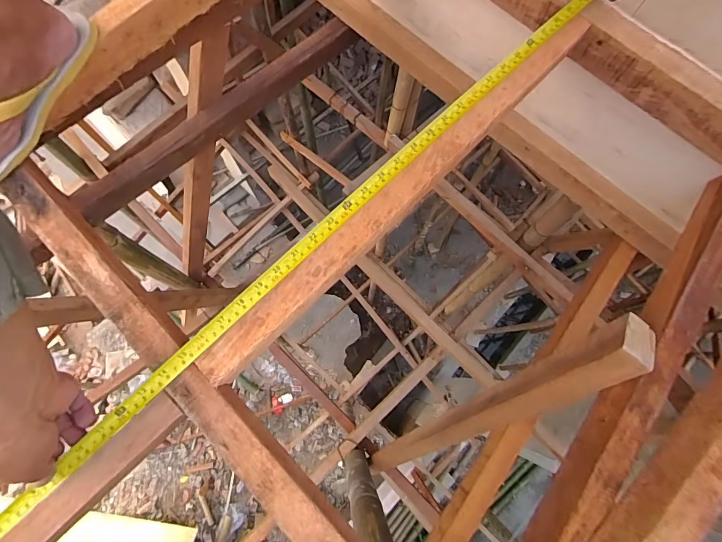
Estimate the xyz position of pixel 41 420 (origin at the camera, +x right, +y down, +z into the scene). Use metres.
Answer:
(-0.241, 0.113, 0.286)

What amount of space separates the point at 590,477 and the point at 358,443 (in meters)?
1.025

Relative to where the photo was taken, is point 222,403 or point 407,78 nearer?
point 222,403

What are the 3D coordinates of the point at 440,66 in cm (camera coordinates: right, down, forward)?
(15.5, -40.0, 74.1)

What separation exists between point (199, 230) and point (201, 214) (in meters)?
0.078

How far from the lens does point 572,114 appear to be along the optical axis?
62.8 cm

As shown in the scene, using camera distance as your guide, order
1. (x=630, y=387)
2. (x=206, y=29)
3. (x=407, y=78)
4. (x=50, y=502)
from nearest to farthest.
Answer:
(x=50, y=502), (x=630, y=387), (x=206, y=29), (x=407, y=78)

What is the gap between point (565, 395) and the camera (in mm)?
501

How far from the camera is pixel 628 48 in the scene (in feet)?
1.507

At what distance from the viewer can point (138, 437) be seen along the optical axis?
1.200 ft

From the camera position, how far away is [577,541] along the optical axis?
39.5cm

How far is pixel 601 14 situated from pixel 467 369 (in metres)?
1.114

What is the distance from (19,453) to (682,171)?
0.801 meters

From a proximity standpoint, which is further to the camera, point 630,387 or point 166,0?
point 166,0

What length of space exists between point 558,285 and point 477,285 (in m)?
0.783

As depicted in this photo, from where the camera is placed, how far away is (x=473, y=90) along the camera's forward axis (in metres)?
0.433

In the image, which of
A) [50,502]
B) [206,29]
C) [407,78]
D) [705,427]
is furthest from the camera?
[407,78]

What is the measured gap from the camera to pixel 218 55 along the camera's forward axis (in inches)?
27.70

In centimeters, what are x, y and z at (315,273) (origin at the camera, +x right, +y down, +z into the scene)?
(-4.8, 0.3, 40.1)

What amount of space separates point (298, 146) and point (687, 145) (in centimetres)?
233.6

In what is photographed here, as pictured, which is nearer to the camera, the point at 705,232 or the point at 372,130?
the point at 705,232

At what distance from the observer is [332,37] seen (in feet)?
2.793

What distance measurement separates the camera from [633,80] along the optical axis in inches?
18.80
